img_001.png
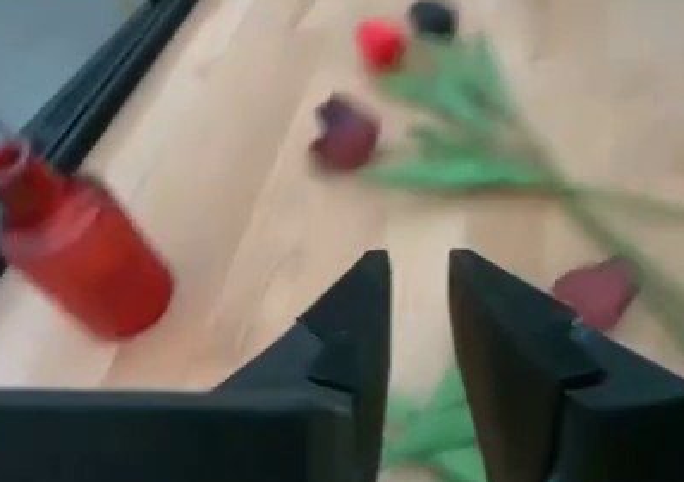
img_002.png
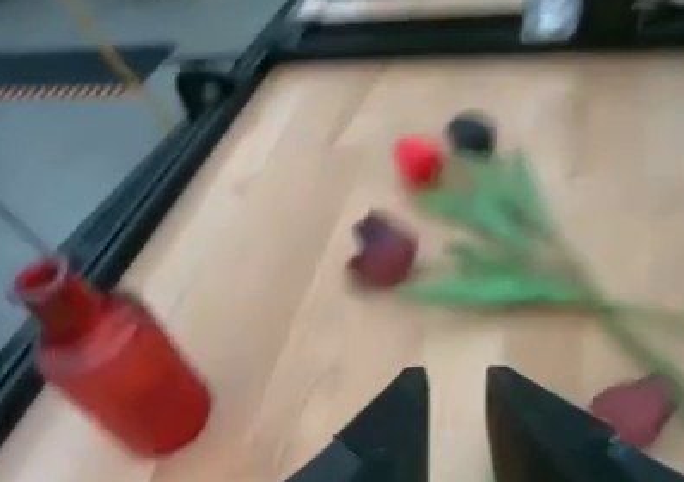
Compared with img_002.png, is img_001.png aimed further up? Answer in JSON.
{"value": "no"}
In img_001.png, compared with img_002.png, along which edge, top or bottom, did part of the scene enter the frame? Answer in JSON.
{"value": "bottom"}
